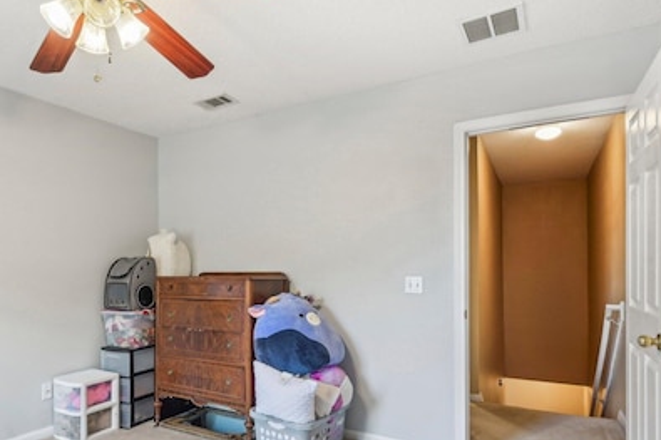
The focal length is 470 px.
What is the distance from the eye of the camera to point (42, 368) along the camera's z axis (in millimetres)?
3036

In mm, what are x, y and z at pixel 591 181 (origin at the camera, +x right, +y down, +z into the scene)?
(3013, -417, 6251)

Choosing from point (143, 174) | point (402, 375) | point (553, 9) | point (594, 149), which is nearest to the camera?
point (553, 9)

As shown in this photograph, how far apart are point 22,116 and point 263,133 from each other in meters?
1.76

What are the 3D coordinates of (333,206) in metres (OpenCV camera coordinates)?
(0.00, -0.09, 3.51)

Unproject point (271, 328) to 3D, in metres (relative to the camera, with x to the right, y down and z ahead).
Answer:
(-0.39, 0.70, 2.98)

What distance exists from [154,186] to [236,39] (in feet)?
6.81

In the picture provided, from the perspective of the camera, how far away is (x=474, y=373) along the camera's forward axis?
453cm

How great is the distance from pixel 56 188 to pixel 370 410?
9.13ft

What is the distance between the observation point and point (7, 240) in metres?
2.90

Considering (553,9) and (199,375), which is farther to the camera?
(199,375)

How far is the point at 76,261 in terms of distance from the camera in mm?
3391

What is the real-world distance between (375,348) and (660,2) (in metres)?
2.34

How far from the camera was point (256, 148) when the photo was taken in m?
3.85

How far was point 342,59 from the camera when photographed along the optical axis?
116 inches

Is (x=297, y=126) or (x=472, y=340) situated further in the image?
(x=472, y=340)

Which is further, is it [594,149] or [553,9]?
[594,149]

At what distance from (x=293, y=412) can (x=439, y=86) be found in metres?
2.24

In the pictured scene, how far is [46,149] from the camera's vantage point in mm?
3229

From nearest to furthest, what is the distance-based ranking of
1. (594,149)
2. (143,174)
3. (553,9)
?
(553,9) < (143,174) < (594,149)

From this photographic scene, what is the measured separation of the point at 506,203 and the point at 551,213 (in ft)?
1.86

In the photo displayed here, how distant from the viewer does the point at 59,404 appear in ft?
9.91

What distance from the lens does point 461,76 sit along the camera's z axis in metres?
3.20
